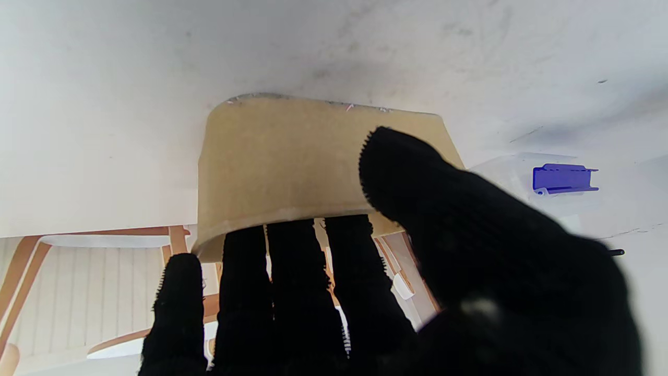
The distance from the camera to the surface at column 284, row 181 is 3.9 inches.
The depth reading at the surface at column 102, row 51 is 3.5 inches.
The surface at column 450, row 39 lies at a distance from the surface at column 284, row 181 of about 3.5 inches.
